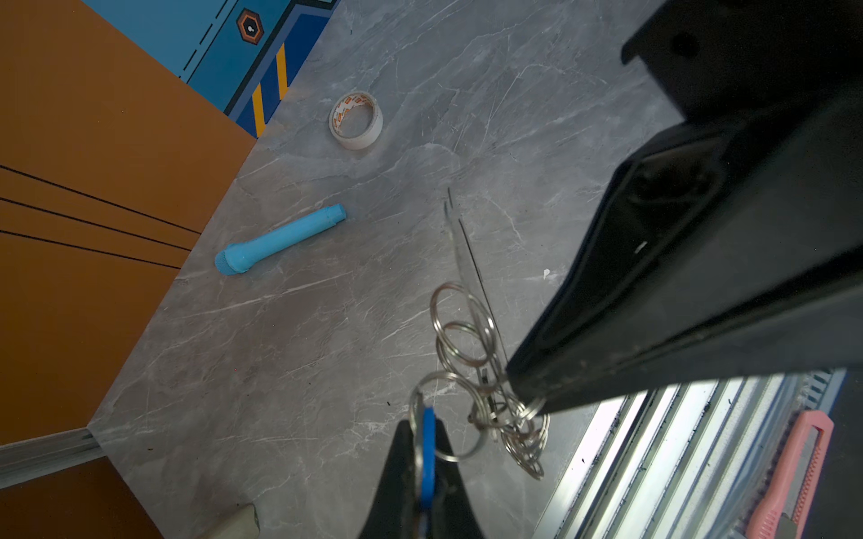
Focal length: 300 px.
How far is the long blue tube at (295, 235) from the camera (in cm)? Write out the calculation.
Real size ≈ 23.3 cm
Edge pixels: (216, 266), (346, 216)
Apparent size = √((346 - 216)² + (266 - 216)²) = 139 px
Depth = focal length × real size / apparent size = 300 × 23.3 / 139 = 50.3 cm
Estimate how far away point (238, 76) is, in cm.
52.5
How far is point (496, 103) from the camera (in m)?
0.48
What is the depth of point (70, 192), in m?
0.41
